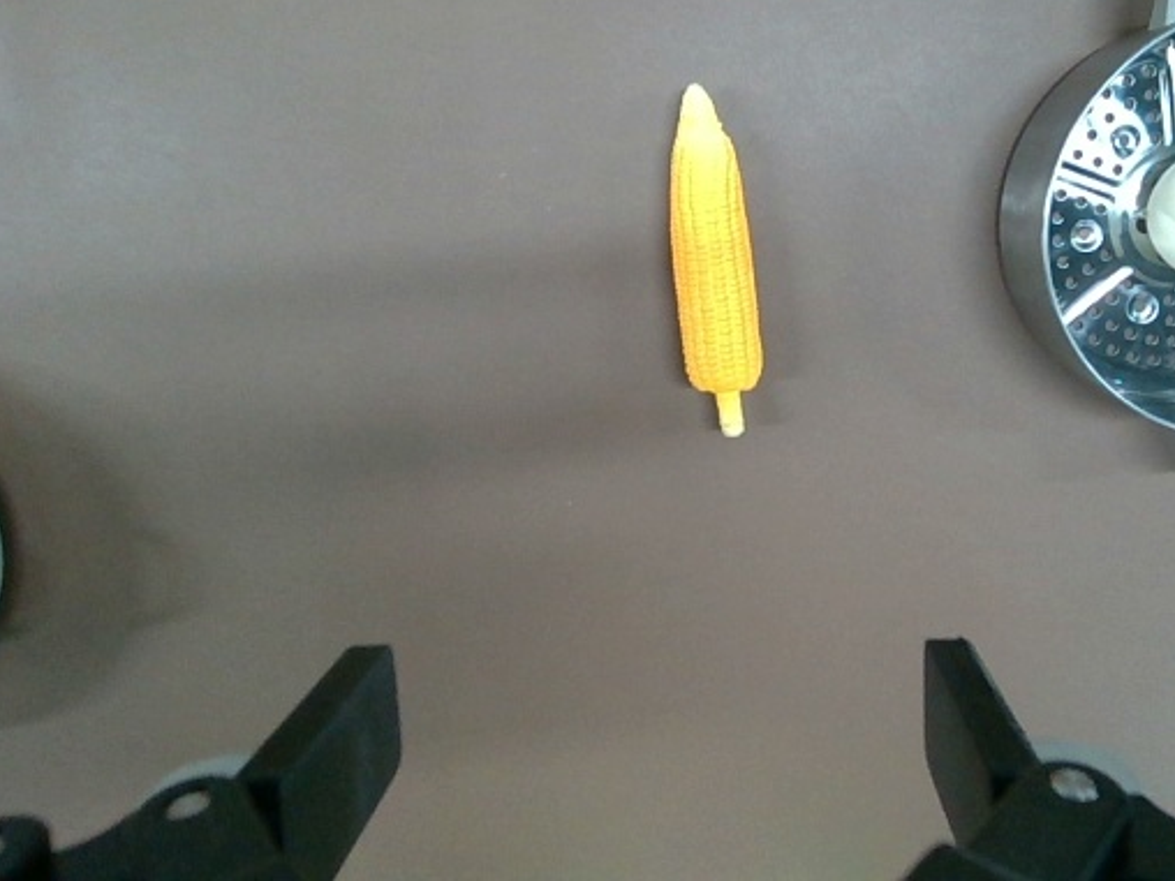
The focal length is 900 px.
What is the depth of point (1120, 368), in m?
0.560
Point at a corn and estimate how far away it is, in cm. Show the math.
Position in the image: (708, 216)
Opposite edges: (693, 86), (732, 436)
Size in pixels = √((732 − 693)² + (436 − 86)²) = 352 px
Actual size ≈ 21.4 cm
Distance = focal length × actual size / size in pixels = 900 × 21.4 / 352 = 54.7 cm
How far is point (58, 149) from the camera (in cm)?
54.3
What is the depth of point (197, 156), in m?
0.544
